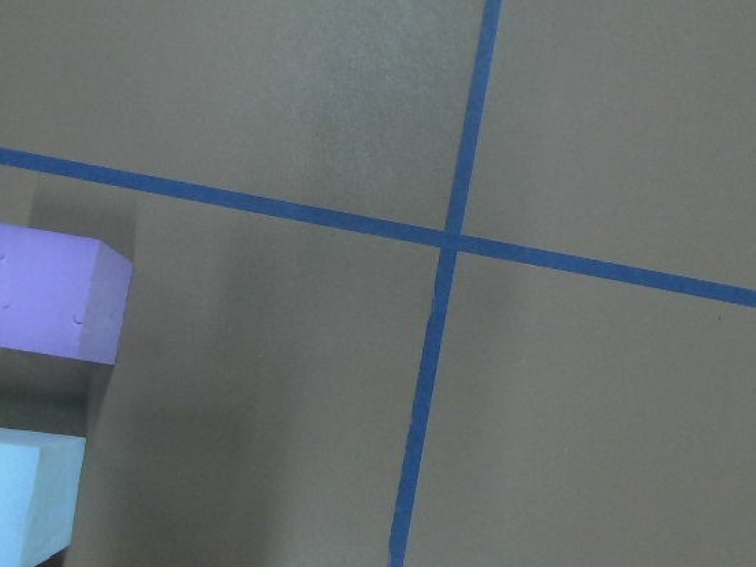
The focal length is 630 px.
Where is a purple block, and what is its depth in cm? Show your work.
Position in the image: (44, 291)
Edge pixels: (35, 351), (54, 232)
Size in pixels = √((54 - 35)² + (351 - 232)²) = 121 px
Actual size ≈ 5.9 cm
Distance = focal length · actual size / size in pixels = 630 · 5.9 / 121 = 30.7 cm
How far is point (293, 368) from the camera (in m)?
0.367
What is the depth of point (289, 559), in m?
0.355
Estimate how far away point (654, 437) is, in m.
0.364
